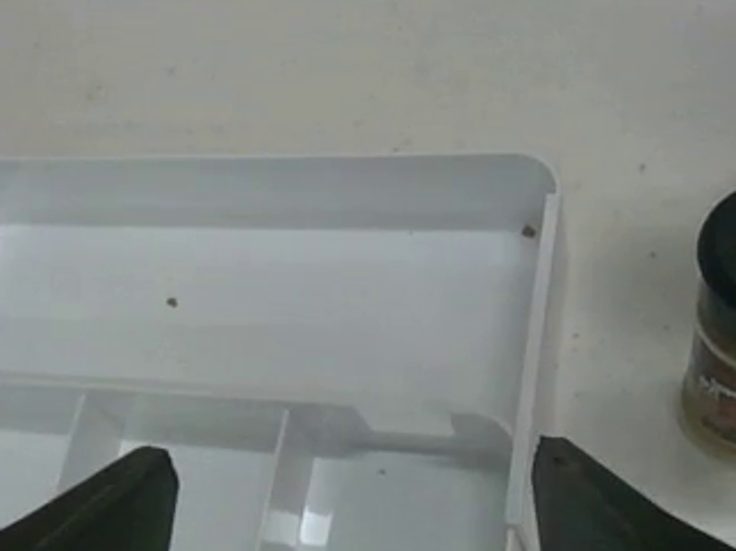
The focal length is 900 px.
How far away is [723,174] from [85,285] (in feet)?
0.882

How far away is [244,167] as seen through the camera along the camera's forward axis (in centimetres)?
36.0

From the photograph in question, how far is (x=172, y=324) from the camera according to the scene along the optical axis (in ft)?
1.221

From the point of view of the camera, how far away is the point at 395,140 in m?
0.397

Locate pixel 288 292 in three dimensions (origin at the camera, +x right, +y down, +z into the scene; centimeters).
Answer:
(-3.2, 0.7, 36.6)

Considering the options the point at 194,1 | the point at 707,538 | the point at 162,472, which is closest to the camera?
the point at 707,538

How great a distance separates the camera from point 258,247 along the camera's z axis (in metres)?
0.381

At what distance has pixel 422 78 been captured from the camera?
0.411 metres

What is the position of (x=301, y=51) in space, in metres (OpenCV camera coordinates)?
(-0.032, -0.107, 0.440)

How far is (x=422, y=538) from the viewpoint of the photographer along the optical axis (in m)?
0.297

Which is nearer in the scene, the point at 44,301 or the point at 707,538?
the point at 707,538

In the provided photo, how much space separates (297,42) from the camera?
17.48 inches

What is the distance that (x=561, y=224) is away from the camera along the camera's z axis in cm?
31.5

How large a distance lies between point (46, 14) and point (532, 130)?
0.944 feet

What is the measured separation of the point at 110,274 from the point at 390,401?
0.145 metres

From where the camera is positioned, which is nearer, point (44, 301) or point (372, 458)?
point (372, 458)

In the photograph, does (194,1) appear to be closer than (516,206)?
No

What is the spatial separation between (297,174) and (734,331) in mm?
189

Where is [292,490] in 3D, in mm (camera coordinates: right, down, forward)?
(-26, 75, 307)

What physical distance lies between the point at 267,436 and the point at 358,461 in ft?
0.112

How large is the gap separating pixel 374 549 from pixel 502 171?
14.2 cm

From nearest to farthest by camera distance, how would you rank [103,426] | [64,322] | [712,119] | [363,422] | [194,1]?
1. [363,422]
2. [103,426]
3. [712,119]
4. [64,322]
5. [194,1]

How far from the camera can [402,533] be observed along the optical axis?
11.80 inches
